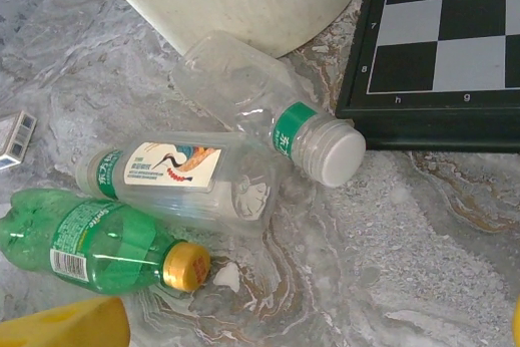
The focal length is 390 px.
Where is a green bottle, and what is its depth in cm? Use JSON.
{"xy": [96, 241], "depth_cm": 24.5}
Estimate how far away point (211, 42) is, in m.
0.301
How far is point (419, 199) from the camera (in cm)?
24.6
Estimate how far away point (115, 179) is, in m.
0.270
